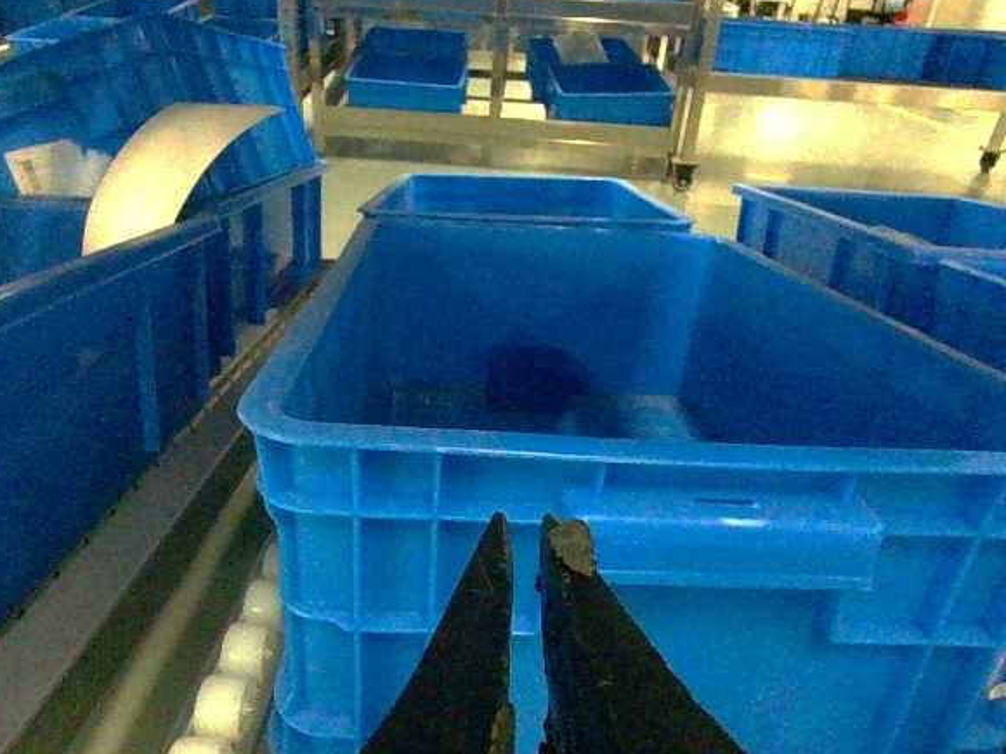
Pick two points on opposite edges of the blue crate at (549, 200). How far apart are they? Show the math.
Actual size ≈ 32.0 cm
Opposite edges: (379, 194), (667, 205)
Size in the image = √((667 - 379)² + (205 - 194)²) = 288 px
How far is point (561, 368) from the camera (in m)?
0.631
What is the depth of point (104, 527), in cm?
40.7
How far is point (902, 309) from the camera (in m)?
0.619
